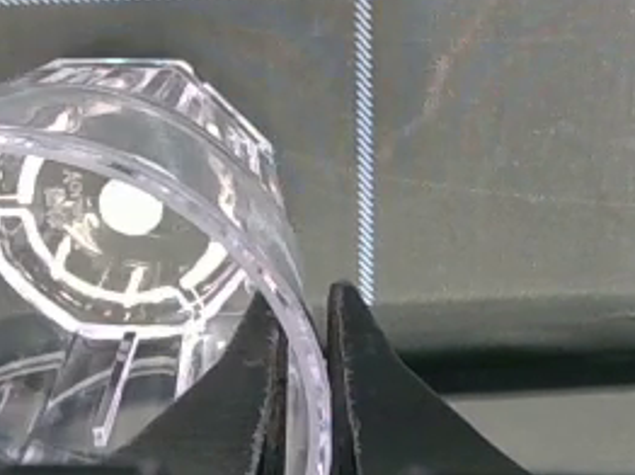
> How far off is the spot at pixel (452, 15) from whoever took this picture, in mm? Spell it out.
one hundred ninety-two millimetres
> How far away does the spot at pixel (524, 212) sit from the point where this was shot, in mm? Spell it out.
two hundred eight millimetres
> Estimate depth: the spot at pixel (105, 393). In mm, please. Spell it out.
one hundred eighty-three millimetres
> From this vantage point, how far off is the spot at pixel (345, 318), in mm? Spell it out.
one hundred thirty millimetres
> Distance, the spot at pixel (105, 393) to the spot at pixel (255, 473), in mm? Spell it out.
one hundred eight millimetres
